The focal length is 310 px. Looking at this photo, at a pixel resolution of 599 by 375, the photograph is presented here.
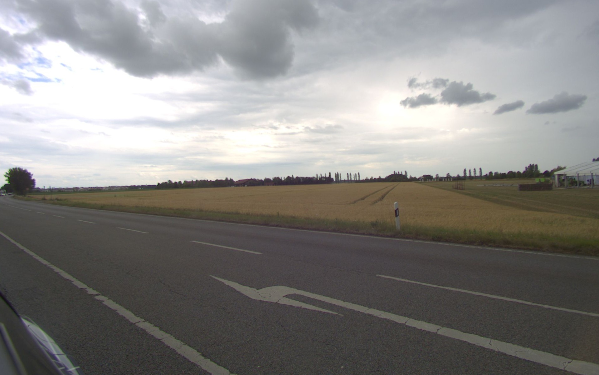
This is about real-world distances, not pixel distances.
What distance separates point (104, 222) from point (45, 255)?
382 inches

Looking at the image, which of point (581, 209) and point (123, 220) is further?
point (581, 209)

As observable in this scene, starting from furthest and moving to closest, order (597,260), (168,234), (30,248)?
(168,234) > (30,248) > (597,260)

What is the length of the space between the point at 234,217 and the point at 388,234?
9403 mm

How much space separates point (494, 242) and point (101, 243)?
11.0 m

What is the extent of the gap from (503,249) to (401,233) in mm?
2831

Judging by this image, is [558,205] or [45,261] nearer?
[45,261]

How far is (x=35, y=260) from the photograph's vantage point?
7.09 metres

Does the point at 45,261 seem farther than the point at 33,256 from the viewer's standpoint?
No

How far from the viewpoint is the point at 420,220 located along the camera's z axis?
14635 millimetres

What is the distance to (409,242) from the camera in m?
8.65

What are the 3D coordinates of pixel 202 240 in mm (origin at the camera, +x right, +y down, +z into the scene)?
(-2896, 1627, 9693)

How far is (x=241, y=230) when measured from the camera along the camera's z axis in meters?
12.3

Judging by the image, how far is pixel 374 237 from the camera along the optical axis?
9801 millimetres

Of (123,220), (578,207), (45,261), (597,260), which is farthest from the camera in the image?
(578,207)

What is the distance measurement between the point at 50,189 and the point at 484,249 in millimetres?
70630

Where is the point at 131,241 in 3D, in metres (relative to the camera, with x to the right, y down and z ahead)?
(-5.02, 1.65, 9.55)

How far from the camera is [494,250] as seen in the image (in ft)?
24.0

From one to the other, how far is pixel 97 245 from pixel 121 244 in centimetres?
63

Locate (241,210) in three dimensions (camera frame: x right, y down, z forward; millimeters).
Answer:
(-3787, 1674, 22045)

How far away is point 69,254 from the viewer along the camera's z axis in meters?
7.68

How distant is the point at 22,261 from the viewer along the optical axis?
696 centimetres

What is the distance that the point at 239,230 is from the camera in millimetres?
12290
